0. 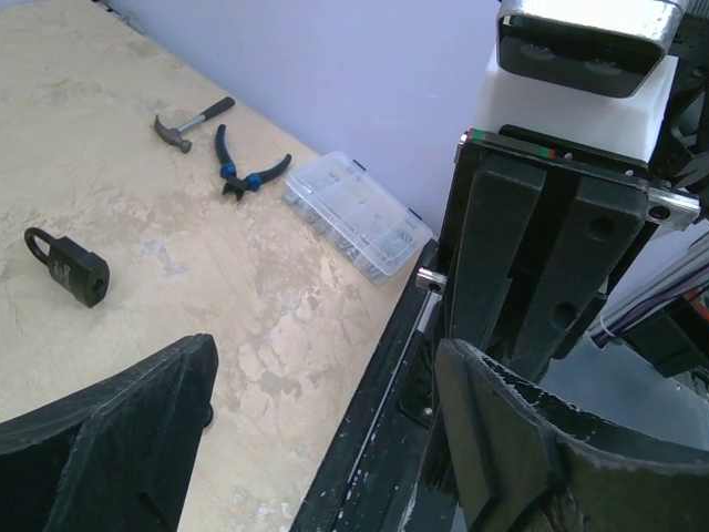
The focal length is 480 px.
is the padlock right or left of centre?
left
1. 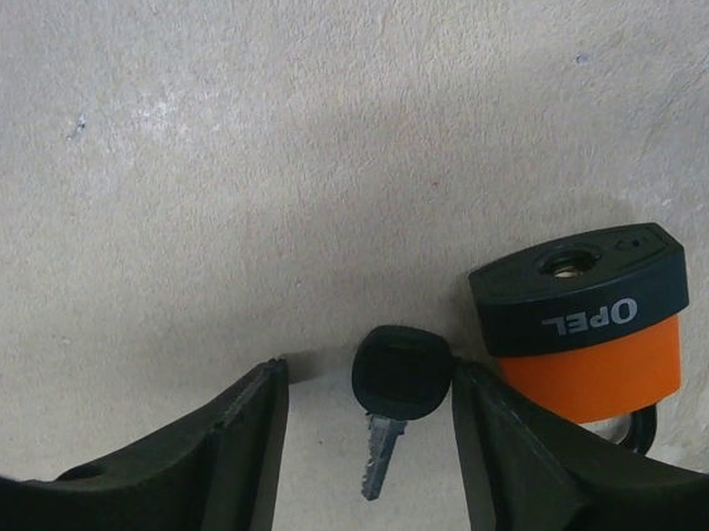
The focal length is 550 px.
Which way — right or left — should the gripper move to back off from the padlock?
left
